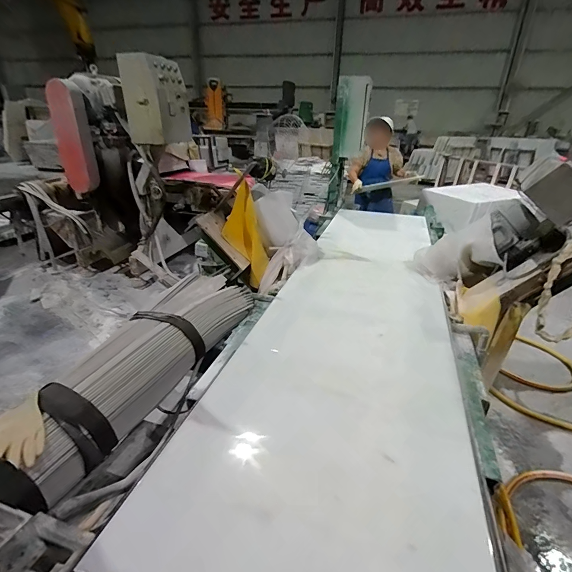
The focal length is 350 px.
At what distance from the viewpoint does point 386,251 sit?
1.724 metres

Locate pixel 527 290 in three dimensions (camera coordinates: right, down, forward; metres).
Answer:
(0.825, 0.017, 1.183)

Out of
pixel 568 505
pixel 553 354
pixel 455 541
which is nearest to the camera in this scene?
pixel 455 541

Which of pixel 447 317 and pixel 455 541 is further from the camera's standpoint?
pixel 447 317

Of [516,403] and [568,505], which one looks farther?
[516,403]

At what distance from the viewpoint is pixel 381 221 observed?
2.112 metres

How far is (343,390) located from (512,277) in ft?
2.670

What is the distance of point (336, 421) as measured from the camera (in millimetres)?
813

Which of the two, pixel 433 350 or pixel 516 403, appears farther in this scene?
pixel 516 403

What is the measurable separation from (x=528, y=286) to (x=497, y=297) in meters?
0.097

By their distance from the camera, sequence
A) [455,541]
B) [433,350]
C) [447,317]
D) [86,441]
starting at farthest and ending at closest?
[447,317], [433,350], [86,441], [455,541]

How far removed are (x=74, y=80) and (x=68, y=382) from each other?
2.245 meters

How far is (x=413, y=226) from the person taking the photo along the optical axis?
2.045 metres

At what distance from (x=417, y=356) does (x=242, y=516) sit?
26.10 inches

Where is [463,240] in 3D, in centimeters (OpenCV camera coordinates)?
(69.8, -17.9, 136.2)

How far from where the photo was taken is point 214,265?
236.0 centimetres

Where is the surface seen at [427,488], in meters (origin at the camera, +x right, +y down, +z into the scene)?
(0.265, 0.381, 0.650)

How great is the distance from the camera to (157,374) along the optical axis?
1.026 metres

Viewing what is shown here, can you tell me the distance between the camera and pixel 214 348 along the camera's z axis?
1.248m

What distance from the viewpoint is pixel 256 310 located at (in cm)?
133.3

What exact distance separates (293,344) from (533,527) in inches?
48.37

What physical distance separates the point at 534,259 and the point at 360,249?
0.725m

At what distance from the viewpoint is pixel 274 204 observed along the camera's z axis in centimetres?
154.5
